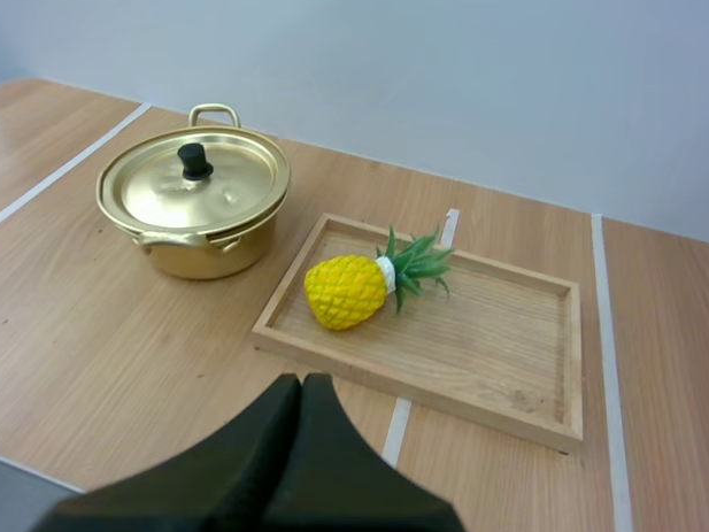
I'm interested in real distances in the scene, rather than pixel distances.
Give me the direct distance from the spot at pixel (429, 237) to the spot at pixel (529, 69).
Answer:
Approx. 22.3 cm.
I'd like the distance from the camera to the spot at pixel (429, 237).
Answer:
Approx. 37.2 cm.
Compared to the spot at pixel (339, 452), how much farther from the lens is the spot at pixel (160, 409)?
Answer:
Approx. 26.3 cm.
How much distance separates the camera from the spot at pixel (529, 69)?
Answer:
Approx. 44.9 cm.
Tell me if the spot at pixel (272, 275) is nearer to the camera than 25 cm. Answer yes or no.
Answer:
No.
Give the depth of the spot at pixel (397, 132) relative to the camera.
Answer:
Approx. 54.6 cm.
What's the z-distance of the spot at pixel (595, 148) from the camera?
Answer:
Approx. 48.2 cm.
